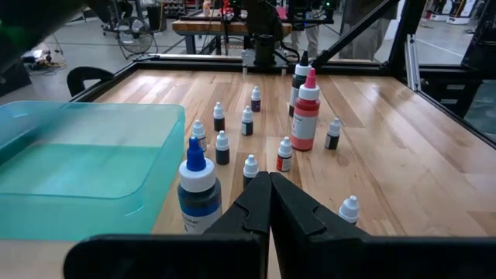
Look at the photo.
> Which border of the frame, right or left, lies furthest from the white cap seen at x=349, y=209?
left
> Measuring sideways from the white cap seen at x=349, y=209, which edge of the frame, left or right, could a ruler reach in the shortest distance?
right
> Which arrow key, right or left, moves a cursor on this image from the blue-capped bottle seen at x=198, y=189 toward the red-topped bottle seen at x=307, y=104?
right
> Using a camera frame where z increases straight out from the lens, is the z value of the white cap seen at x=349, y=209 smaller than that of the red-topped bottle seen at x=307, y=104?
yes
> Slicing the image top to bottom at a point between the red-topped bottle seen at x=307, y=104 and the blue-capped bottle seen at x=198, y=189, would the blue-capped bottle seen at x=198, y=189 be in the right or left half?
left
